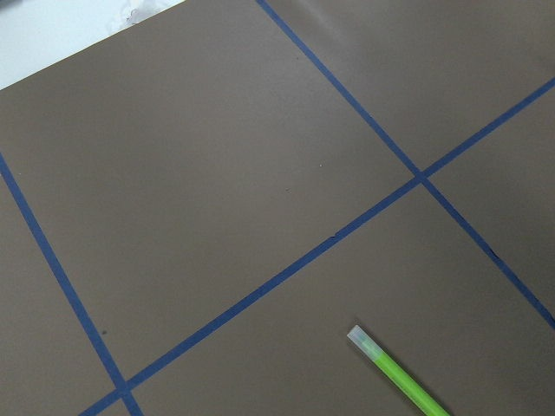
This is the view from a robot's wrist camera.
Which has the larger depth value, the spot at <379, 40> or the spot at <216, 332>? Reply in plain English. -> Farther: the spot at <379, 40>
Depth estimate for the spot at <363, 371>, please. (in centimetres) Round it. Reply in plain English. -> Depth: 41 cm.
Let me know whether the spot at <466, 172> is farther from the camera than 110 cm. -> no
